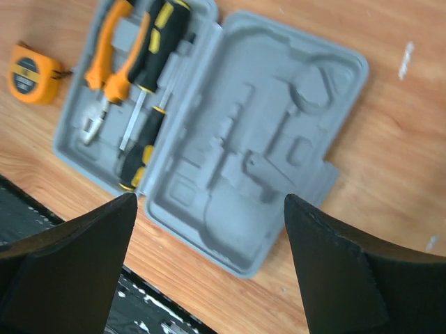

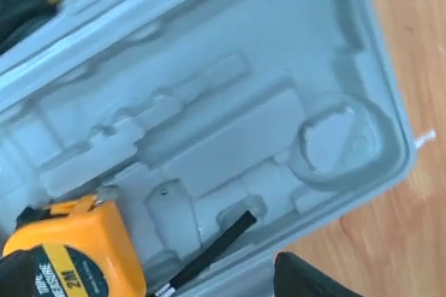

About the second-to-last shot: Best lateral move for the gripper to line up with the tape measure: left.
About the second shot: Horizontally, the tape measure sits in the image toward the left.
